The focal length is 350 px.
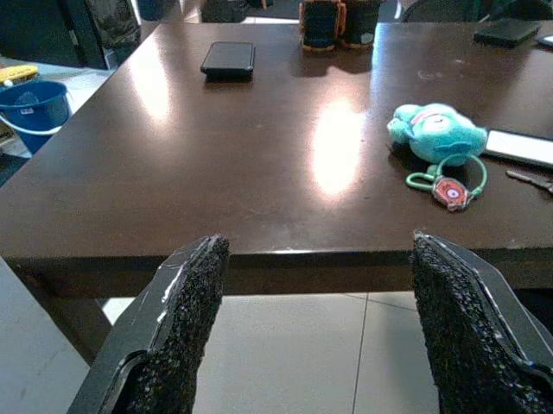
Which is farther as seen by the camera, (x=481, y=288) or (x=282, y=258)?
(x=282, y=258)

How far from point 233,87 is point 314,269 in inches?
13.64

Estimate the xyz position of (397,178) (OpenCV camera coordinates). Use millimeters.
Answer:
(105, -21, 328)

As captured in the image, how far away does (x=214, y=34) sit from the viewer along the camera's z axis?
0.752 metres

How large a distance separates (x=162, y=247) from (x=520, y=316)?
0.238 meters

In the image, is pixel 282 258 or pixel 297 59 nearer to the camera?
pixel 282 258

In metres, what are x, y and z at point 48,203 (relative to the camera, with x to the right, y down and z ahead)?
(-0.207, 0.002, 0.306)

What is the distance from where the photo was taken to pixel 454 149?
0.311m

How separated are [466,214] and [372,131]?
0.153 metres

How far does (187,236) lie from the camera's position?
27.2 centimetres

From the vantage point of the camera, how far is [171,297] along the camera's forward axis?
3.01 inches

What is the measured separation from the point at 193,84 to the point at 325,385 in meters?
0.765

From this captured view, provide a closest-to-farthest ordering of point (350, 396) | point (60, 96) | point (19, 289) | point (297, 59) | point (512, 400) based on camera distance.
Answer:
1. point (512, 400)
2. point (19, 289)
3. point (297, 59)
4. point (350, 396)
5. point (60, 96)

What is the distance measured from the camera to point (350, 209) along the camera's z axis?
0.296 metres

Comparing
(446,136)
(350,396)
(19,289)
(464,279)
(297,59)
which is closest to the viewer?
(464,279)

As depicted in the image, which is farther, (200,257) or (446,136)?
(446,136)

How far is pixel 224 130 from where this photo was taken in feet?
1.345

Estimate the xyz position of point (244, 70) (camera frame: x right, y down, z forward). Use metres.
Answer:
(-0.058, -0.195, 0.523)

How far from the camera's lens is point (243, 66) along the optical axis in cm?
52.7

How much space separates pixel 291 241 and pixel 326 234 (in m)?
0.028

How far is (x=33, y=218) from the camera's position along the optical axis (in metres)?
0.289

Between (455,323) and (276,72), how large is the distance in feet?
1.770

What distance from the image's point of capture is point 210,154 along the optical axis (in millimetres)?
368
